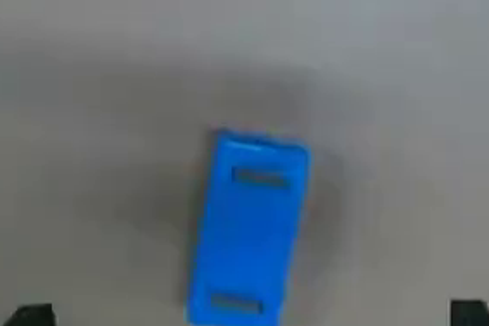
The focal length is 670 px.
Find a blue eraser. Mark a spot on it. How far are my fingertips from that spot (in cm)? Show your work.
Where the fingertips would meet: pixel (259, 306), depth ≈ 15.6 cm
Blue eraser: pixel (256, 173), depth ≈ 37.0 cm
Ahead = object depth - fingertip depth = 37.0 - 15.6 = 21.4 cm
Right of the fingertips ≈ -1.3 cm
Down from the fingertips ≈ 0.2 cm
Straight-line distance = √(ahead² + right² + down²) = √(21.4² + (-1.3)² + 0.2²) = 21.4 cm
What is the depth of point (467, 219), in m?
0.403
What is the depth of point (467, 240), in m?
0.404
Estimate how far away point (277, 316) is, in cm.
37.7
